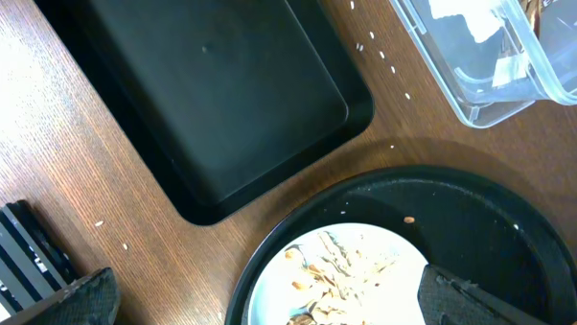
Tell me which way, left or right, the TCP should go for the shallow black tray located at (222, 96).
Pretty sure it's left.
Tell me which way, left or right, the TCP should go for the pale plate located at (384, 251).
Pretty sure it's right.
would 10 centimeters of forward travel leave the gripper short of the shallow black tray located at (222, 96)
Yes.
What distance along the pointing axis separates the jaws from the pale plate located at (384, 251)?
0.166 meters.
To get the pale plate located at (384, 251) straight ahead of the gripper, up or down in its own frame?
It's down.
